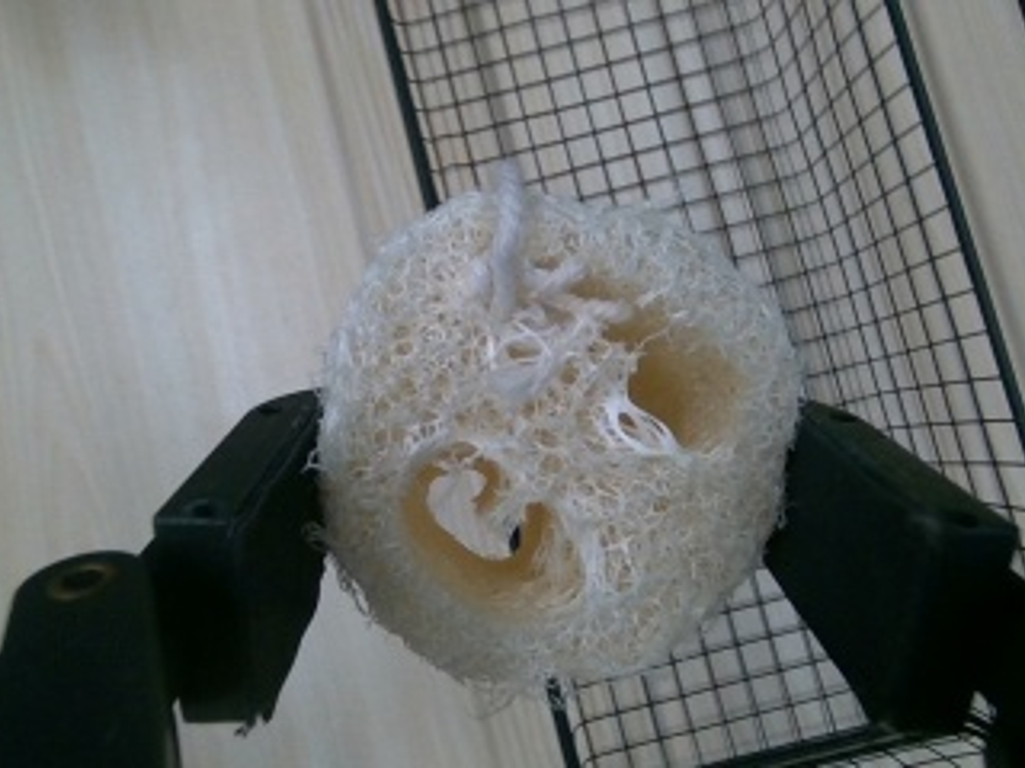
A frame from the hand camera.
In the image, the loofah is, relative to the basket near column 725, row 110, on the left.
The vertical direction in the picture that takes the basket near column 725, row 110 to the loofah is down.
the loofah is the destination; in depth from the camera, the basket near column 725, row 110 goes closer
